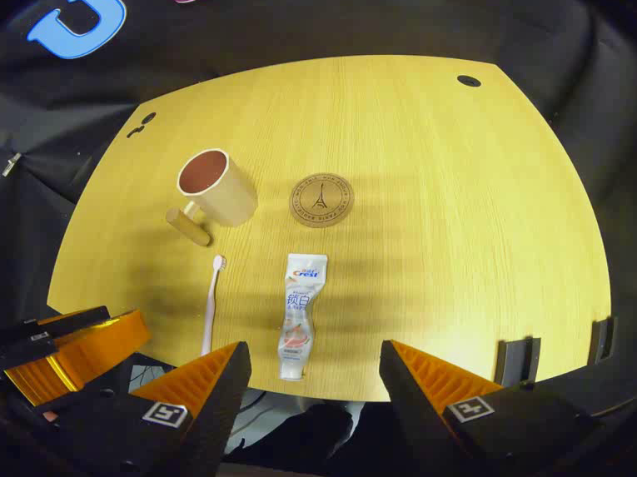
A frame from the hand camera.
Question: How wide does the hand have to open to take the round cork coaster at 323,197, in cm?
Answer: 8.8 centimetres

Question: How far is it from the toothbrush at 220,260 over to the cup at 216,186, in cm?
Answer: 11.8 centimetres

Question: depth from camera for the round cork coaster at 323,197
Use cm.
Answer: 36.9 centimetres

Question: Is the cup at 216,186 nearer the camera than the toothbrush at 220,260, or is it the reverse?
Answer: The cup

